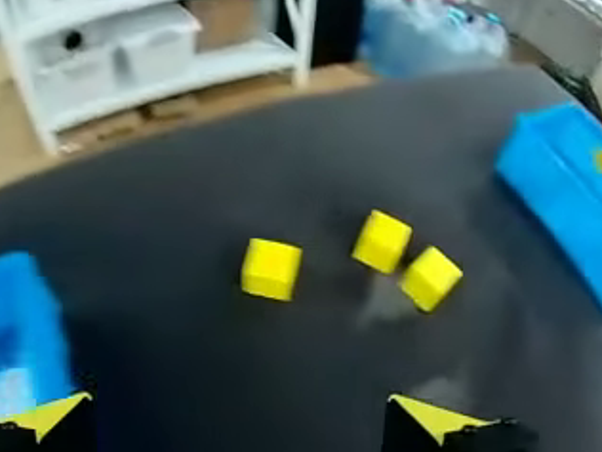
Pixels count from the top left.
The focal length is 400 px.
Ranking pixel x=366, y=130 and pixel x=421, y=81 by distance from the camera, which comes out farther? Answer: Pixel x=421, y=81.
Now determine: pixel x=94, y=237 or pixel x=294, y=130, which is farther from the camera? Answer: Pixel x=294, y=130.
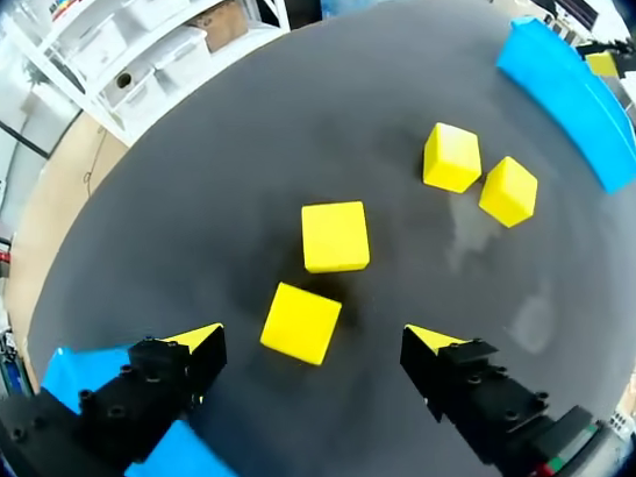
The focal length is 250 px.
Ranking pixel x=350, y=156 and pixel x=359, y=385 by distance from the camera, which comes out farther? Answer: Pixel x=350, y=156.
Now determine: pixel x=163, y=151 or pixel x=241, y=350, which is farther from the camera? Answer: Pixel x=163, y=151.
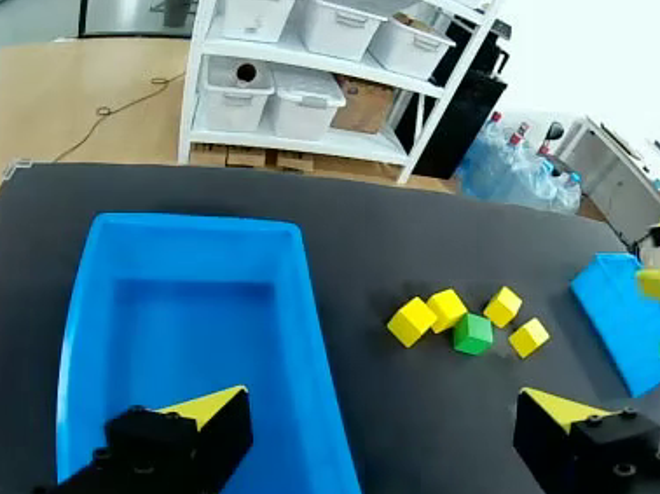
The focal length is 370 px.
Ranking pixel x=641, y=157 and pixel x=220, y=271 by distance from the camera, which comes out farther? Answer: Pixel x=641, y=157.
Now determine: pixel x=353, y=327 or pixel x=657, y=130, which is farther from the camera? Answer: Pixel x=657, y=130.
